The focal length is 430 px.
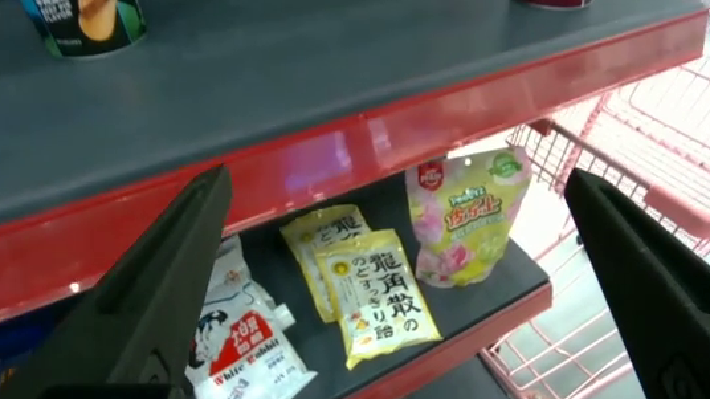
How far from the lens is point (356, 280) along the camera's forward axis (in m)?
0.624

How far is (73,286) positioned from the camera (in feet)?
0.688

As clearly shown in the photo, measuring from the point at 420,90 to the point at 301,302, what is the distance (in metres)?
0.443

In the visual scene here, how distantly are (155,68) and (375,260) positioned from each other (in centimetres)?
43.6

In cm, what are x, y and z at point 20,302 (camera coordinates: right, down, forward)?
(-15.4, 4.8, 20.4)

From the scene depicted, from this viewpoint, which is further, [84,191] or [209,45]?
[209,45]

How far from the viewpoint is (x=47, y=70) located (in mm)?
294

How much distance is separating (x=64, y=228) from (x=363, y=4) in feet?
0.892

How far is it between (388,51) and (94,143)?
18.5 centimetres

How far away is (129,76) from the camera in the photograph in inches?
11.13

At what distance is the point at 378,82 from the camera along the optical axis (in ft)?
0.856

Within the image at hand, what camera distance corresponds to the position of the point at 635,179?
50.2 cm

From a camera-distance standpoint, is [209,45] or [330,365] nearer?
[209,45]

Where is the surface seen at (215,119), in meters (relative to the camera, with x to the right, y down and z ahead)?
(-0.076, -0.043, 0.239)

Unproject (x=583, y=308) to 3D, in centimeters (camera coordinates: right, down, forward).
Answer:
(62.4, 29.7, 115.9)

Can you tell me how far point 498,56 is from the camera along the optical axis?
282 mm

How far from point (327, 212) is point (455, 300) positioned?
9.82 inches

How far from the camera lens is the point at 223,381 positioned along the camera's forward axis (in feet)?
1.720

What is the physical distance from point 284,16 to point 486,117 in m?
0.180

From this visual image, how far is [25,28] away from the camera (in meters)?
0.347

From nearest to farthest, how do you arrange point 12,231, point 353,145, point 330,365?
point 12,231 → point 353,145 → point 330,365

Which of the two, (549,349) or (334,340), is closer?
(334,340)

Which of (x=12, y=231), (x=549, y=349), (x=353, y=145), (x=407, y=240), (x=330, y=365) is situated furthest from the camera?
(x=549, y=349)
